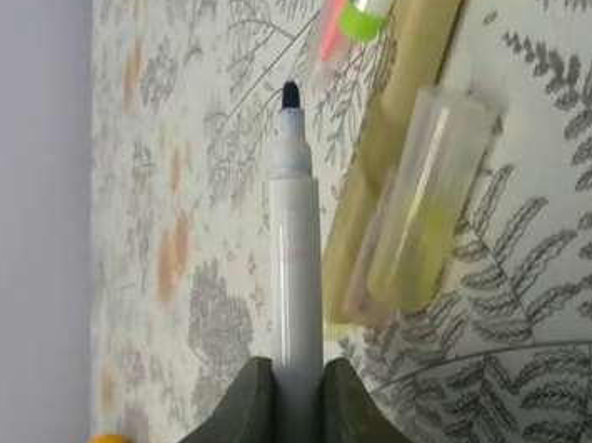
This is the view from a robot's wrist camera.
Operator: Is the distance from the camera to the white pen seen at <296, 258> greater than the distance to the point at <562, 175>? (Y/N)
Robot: Y.
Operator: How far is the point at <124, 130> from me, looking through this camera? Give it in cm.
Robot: 52.3 cm.
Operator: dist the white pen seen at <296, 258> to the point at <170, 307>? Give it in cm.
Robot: 24.2 cm.
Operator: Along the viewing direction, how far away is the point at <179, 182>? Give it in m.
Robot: 0.345 m.
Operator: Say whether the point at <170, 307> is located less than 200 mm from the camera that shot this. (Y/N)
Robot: N.
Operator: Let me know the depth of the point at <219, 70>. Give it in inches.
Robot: 11.1 in.
